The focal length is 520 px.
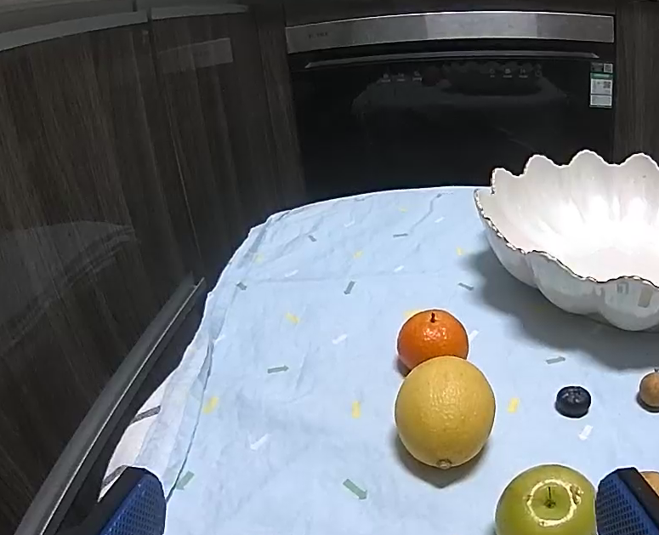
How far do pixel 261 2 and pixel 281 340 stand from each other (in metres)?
0.714

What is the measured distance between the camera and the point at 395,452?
272 mm

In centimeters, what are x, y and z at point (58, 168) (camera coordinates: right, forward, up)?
(-22.8, 39.3, 8.7)

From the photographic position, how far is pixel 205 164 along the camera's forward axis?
681 millimetres

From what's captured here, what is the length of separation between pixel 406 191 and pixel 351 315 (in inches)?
10.88

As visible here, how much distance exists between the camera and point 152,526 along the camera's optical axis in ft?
0.316

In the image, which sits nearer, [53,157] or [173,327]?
[53,157]

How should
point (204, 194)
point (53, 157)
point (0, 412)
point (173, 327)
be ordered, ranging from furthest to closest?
point (204, 194)
point (173, 327)
point (53, 157)
point (0, 412)

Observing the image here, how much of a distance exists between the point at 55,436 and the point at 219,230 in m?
0.406

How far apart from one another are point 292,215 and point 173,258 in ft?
0.482

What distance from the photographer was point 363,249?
19.97 inches

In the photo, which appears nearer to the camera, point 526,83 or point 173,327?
point 173,327

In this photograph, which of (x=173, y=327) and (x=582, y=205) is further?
(x=173, y=327)

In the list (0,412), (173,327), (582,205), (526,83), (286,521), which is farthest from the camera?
(526,83)

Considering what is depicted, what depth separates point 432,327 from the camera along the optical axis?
12.71 inches

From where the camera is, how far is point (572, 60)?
806mm

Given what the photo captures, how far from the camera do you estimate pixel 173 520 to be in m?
0.246

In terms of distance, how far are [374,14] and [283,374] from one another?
2.348ft

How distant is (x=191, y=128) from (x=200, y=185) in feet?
0.249

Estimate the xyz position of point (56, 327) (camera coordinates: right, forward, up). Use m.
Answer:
(-0.225, 0.385, -0.044)

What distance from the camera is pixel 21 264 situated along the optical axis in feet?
1.140

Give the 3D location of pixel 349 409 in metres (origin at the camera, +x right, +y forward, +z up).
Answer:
(0.012, 0.312, -0.087)

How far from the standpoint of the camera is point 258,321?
0.412 metres
